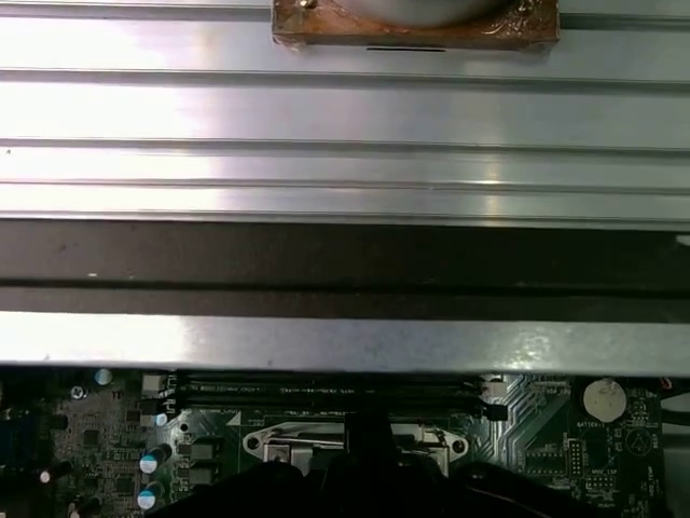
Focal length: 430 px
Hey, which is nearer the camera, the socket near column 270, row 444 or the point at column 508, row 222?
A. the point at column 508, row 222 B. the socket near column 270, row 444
B. the socket near column 270, row 444
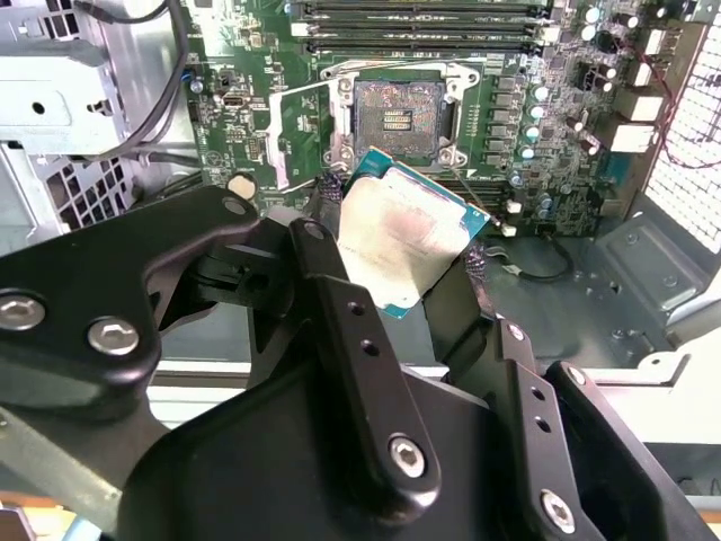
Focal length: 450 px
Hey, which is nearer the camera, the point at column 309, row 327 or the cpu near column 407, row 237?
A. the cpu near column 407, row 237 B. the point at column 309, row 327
B. the point at column 309, row 327
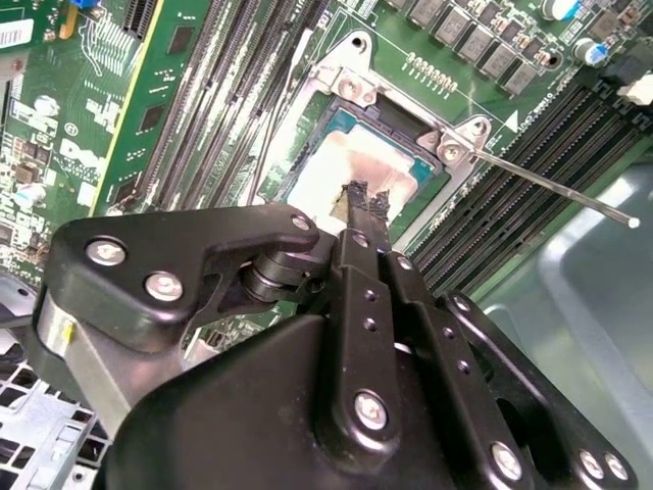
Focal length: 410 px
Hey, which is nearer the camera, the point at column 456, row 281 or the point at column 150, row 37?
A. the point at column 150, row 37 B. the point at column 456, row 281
A. the point at column 150, row 37
